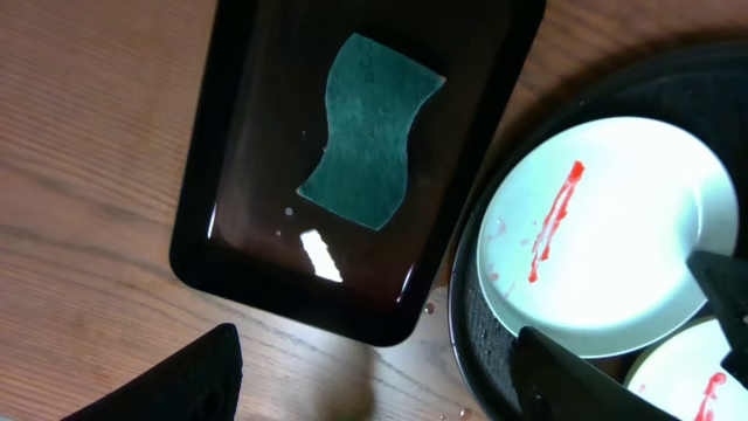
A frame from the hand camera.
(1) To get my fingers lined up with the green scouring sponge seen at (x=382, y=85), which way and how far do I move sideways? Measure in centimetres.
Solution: right: 0.4cm
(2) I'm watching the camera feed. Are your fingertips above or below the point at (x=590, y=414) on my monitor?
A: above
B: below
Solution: A
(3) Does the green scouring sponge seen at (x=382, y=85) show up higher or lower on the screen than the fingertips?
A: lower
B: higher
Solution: B
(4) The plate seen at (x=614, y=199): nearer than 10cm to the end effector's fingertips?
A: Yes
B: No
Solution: B
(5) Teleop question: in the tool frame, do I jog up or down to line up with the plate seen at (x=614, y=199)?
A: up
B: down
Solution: B
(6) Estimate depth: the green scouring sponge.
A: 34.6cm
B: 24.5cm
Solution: B
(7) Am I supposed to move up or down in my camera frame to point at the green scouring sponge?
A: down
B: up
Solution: B
